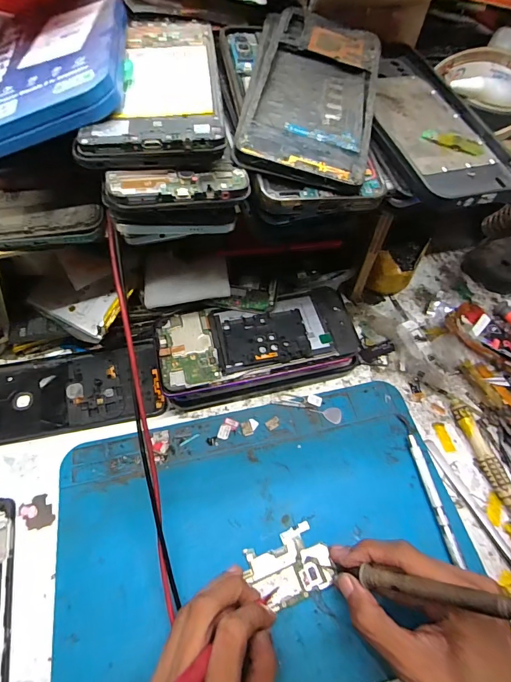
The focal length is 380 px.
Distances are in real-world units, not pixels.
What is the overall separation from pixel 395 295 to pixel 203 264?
0.690ft

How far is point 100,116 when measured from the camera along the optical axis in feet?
0.61

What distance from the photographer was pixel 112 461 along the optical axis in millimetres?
313

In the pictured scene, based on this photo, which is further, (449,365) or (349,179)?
(449,365)

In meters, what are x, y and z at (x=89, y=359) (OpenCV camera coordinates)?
(-0.154, 0.017, 0.356)

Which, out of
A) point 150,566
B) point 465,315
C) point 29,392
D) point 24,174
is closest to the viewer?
point 24,174

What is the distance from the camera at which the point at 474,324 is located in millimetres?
390

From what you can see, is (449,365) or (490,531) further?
(449,365)

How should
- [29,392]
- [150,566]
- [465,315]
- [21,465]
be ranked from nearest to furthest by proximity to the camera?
[150,566] < [21,465] < [29,392] < [465,315]

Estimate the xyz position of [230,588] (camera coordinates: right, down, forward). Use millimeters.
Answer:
(-15, 151, 234)

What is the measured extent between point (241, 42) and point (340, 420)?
0.963 ft

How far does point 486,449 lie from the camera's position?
314 millimetres

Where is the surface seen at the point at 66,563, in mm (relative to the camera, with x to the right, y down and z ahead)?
(-136, 160, 276)

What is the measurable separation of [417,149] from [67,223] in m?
0.23

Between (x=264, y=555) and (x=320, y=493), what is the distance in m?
0.06

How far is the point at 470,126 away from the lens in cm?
26.8

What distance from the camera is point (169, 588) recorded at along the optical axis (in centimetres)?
25.5

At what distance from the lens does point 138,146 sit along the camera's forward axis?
0.18 m

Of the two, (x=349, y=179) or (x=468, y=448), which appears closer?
(x=349, y=179)

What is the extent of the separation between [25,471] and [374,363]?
317mm

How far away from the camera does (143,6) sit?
0.26 meters

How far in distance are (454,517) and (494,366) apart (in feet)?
0.49

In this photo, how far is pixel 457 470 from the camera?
12.38 inches
